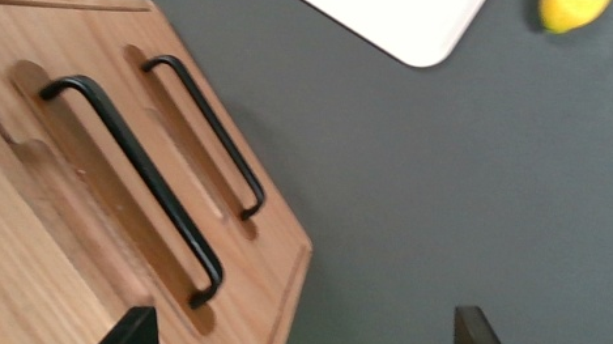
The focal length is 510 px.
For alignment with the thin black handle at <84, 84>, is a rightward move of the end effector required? No.
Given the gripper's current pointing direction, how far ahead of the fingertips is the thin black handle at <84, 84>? Roughly 152 mm.
